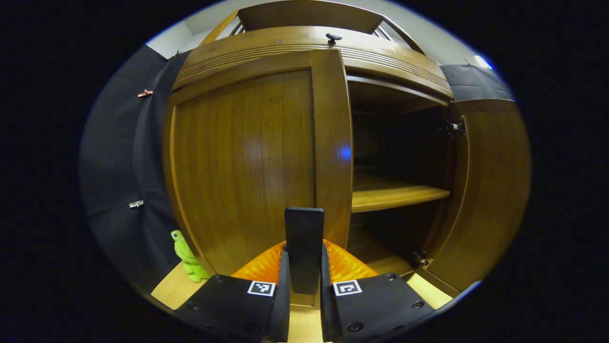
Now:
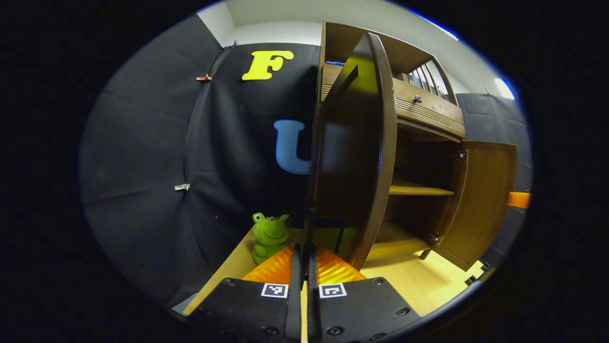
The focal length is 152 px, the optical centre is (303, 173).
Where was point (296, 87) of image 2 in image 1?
hidden
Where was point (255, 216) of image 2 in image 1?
[172, 234]
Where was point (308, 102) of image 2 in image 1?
hidden
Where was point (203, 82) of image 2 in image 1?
[144, 97]
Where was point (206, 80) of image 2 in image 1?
[147, 95]
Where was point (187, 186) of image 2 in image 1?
[140, 203]
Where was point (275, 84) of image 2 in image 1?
hidden
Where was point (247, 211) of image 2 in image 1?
hidden
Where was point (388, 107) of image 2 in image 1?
moved
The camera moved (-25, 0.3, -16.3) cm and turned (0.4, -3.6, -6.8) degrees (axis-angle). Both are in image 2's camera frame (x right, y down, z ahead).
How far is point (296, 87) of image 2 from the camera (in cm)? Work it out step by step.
In image 1: hidden, so can't triangulate
Depth by eye ≈ 72.7 cm
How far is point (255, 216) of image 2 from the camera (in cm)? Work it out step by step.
In image 1: (172, 234)
Lens distortion: too large to triangulate
Depth by eye ≈ 50.6 cm
